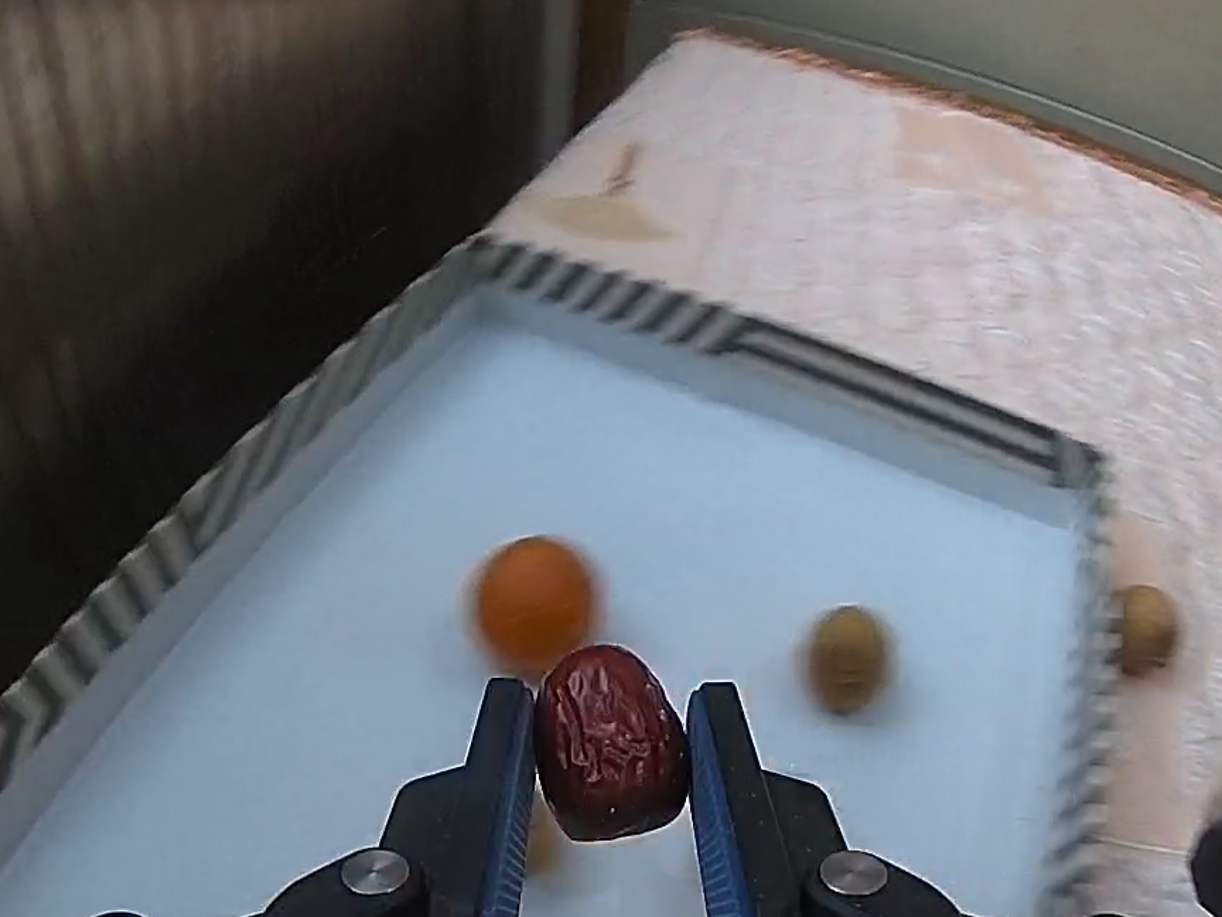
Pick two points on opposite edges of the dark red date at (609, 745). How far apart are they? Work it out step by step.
Physical size ≈ 2.7 cm
Endpoints: (590, 646), (628, 836)
Size in the image = √((628 − 590)² + (836 − 646)²) = 194 px
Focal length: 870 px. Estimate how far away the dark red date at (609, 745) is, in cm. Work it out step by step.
Depth = focal length × physical size / size in the image = 870 × 2.7 / 194 = 12.1 cm
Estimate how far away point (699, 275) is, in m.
0.35
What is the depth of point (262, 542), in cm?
23.0
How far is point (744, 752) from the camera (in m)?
0.10
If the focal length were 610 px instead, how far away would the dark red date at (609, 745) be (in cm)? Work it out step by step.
Depth = focal length × physical size / size in the image = 610 × 2.7 / 194 = 8.5 cm
